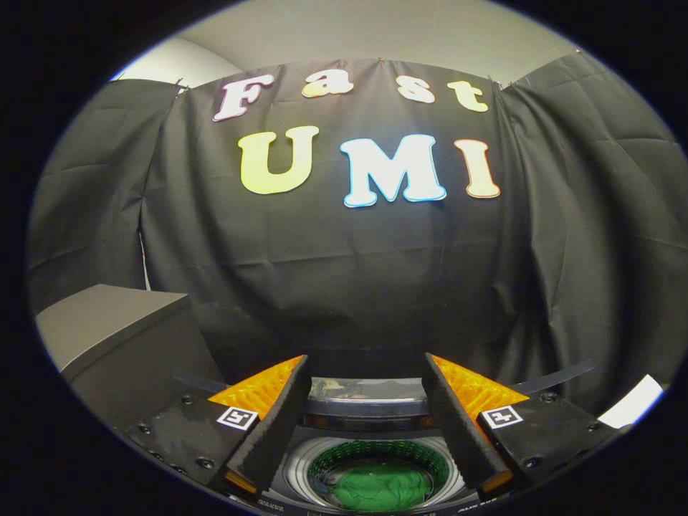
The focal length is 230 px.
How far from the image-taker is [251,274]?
840 mm

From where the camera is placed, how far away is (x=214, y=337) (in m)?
0.858

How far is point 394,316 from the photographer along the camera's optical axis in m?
0.812

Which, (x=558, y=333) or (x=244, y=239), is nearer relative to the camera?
(x=558, y=333)

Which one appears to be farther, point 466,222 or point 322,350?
point 322,350

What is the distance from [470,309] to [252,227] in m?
0.913

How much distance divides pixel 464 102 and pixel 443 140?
0.346m

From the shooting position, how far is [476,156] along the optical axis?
0.750m

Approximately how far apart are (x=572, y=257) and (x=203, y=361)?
1.023 meters

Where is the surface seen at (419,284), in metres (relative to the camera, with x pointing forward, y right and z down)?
(0.798, 0.267, 0.106)

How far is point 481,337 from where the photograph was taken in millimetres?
818

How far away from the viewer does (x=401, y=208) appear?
2.577 ft

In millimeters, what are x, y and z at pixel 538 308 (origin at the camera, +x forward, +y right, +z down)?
(615, 697, 205)

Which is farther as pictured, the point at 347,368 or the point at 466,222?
the point at 347,368

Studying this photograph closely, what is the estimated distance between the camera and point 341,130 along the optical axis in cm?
80.1

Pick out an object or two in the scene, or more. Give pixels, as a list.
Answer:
- washing machine (375,459)

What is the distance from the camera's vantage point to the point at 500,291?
31.14 inches

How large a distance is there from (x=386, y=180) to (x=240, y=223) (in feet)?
1.862
